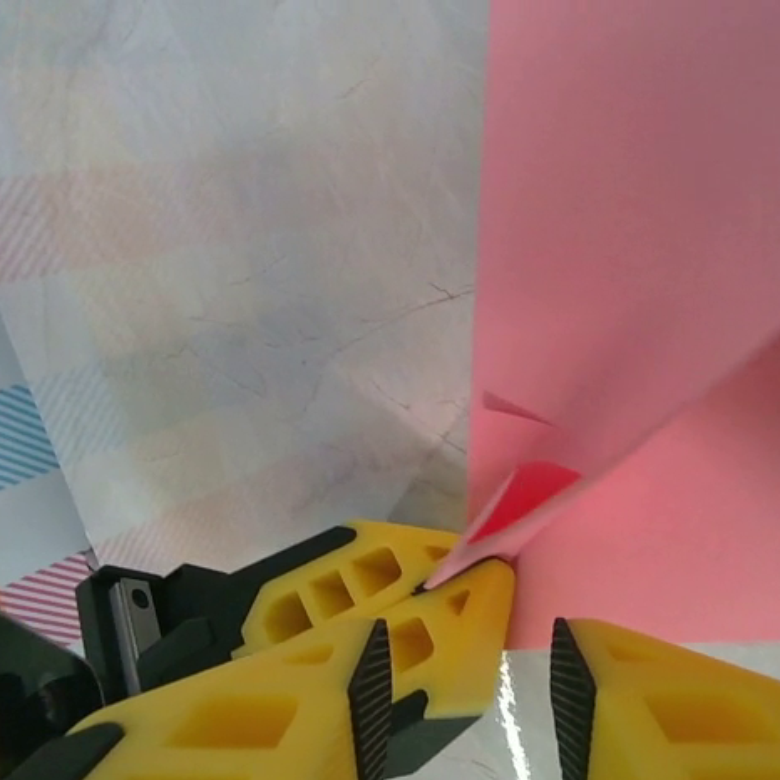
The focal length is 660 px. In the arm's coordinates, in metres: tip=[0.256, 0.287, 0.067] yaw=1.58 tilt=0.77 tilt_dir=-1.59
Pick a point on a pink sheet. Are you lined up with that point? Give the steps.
Pink sheet: pixel (698, 159)
Where the gripper would land, going straight down: (668, 490)
Offset right in the picture ≈ -0.001 m
Offset up in the picture ≈ 0.062 m
Picture right, in the arm's axes = (cos(yaw), sin(yaw)) = (cos(1.58), sin(1.58)) = (-0.009, 1.000)
Picture up, in the arm's axes = (-sin(yaw), cos(yaw)) = (-1.000, -0.009)
Move = offset right × picture right + offset up × picture up = -0.001 × (-0.009, 1.000) + 0.062 × (-1.000, -0.009) = (-0.062, -0.002) m
Goal = tip + move = (0.256, 0.287) + (-0.062, -0.002) = (0.194, 0.285) m
Length of the move = √((-0.062)² + (-0.002)²) = 0.062 m
Lined up (within 0.02 m)? 0.062 ≥ 0.02, so no
